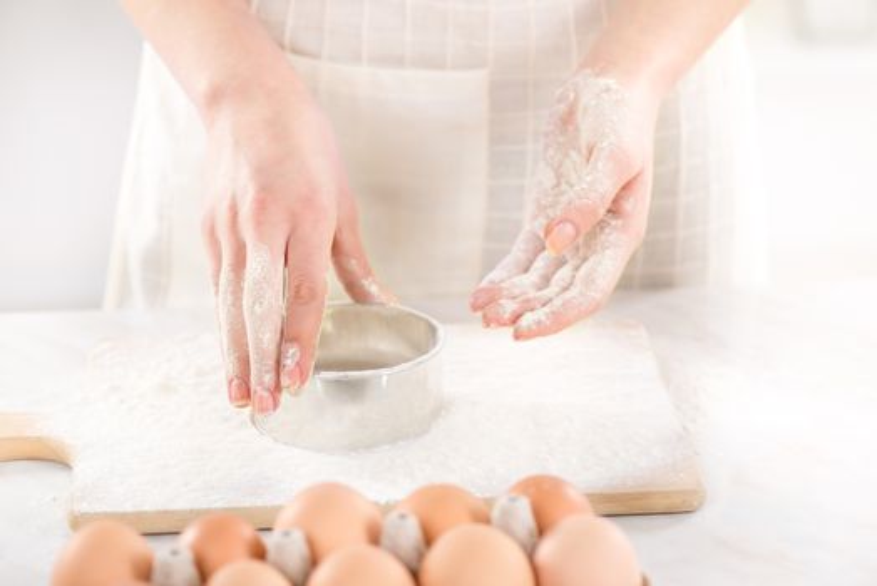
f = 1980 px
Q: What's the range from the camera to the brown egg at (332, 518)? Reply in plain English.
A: Depth: 83.2 cm.
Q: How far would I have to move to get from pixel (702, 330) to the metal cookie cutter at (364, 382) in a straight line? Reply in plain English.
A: Best guess: 27.2 cm.
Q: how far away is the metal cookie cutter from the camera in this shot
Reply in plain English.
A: Close to 97.6 cm.
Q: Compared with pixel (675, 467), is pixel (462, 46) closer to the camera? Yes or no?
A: no
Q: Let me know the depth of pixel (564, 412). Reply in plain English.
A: Around 104.2 cm.
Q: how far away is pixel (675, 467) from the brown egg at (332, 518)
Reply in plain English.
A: 21.9 cm or so.
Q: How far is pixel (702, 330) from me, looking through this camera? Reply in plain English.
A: 116.7 cm from the camera.
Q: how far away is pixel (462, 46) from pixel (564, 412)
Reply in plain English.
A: The distance is about 27.4 cm.
